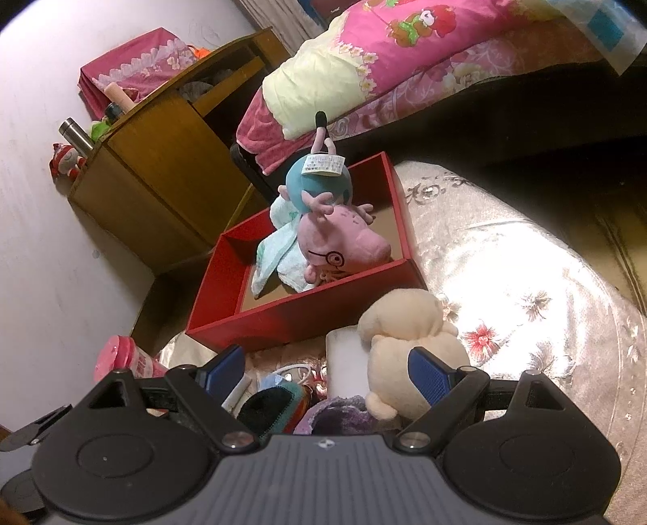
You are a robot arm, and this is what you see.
Along the camera's viewing axis, pixel 199,143 is 87 cm out.
Pixel 521,339 sits 21 cm from the camera.
The distance from pixel 520,215 to pixel 176,295 is 125 cm.
The distance between the lens and pixel 176,295 is 118 cm.
Between pixel 292,50 and pixel 174,240, the one that comes first in depth is pixel 174,240.
Pixel 520,215 lies at roughly 27 cm from the camera.
The distance separating pixel 521,339 and pixel 509,269 is roughly 7 cm.
